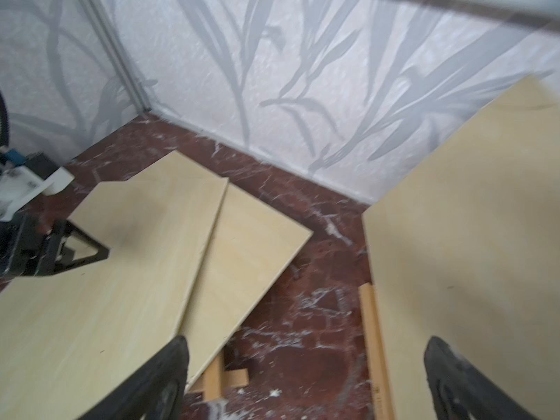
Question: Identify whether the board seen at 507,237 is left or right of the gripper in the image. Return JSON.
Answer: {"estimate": "right"}

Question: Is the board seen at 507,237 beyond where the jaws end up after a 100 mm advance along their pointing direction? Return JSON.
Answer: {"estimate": true}

